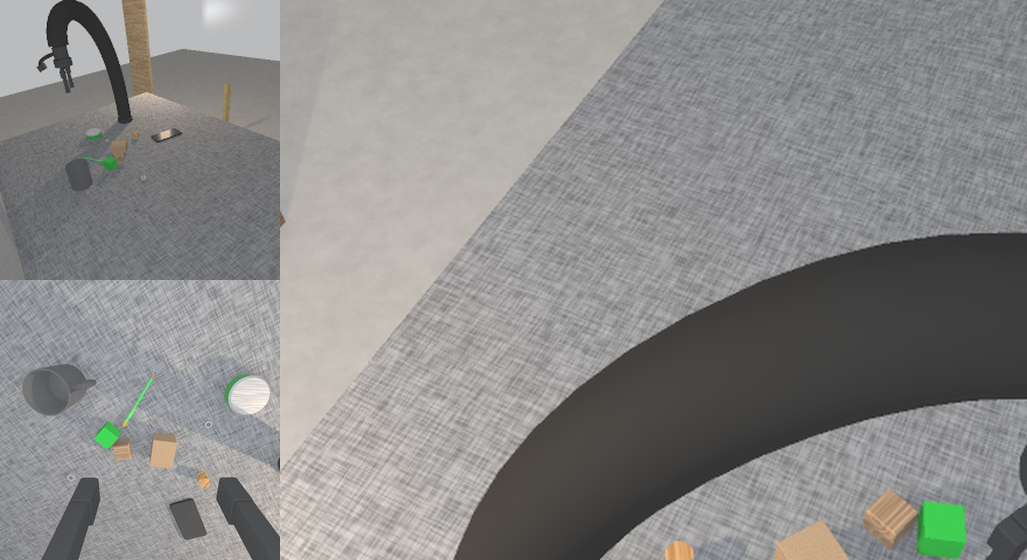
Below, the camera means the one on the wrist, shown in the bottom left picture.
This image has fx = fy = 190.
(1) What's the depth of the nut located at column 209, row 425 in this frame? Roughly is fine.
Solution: 44 cm.
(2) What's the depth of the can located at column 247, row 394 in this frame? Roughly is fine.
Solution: 38 cm.
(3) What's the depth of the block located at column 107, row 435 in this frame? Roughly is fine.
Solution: 43 cm.
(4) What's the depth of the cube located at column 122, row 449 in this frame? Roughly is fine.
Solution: 44 cm.
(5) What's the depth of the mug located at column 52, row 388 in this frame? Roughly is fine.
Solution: 44 cm.
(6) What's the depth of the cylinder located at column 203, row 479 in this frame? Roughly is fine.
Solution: 47 cm.
